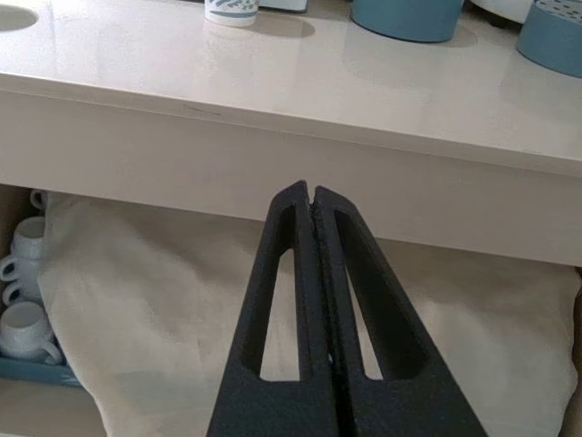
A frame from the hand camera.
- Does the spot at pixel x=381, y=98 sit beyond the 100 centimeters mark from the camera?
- nope
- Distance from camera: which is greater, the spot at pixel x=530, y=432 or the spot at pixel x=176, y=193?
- the spot at pixel x=530, y=432
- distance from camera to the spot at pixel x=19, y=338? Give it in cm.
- 76.3 centimeters
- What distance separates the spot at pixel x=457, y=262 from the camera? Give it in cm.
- 77.7 centimeters
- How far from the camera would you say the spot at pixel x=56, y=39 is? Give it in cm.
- 49.8 centimeters
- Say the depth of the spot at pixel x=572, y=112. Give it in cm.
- 54.0 centimeters
